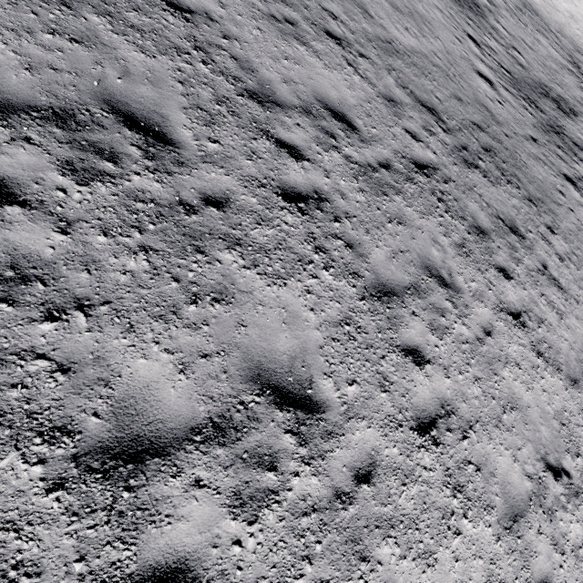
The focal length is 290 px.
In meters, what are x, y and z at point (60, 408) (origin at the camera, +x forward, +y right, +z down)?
(2.57, -2.03, 1.03)

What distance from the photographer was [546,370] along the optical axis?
21.2 ft

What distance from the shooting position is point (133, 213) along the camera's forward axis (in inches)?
138

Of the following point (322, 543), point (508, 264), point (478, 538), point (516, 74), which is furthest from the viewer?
point (516, 74)

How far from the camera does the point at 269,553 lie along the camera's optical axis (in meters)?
2.96

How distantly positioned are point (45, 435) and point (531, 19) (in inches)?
1484

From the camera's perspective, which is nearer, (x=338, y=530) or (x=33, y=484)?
(x=33, y=484)

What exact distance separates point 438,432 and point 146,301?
4.57 m

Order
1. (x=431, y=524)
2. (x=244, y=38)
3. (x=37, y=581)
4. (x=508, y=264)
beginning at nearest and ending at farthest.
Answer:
(x=37, y=581), (x=431, y=524), (x=244, y=38), (x=508, y=264)

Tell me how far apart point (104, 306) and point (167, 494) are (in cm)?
192

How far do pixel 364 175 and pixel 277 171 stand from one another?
207cm

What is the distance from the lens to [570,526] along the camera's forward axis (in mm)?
5293

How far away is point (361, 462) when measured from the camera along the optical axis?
3.75 meters

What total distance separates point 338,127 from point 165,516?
686 cm

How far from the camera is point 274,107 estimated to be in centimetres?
542

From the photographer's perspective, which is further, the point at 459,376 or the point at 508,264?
the point at 508,264

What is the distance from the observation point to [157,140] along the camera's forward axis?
4.01 m

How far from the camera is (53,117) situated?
3.48 m

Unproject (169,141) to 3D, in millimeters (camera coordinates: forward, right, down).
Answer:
(4098, -1709, -2106)

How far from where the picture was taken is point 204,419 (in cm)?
308

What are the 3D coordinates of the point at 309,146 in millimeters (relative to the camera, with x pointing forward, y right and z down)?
(5469, 333, -2726)

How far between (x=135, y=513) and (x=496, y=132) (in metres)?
13.9

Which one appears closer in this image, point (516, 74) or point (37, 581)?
point (37, 581)
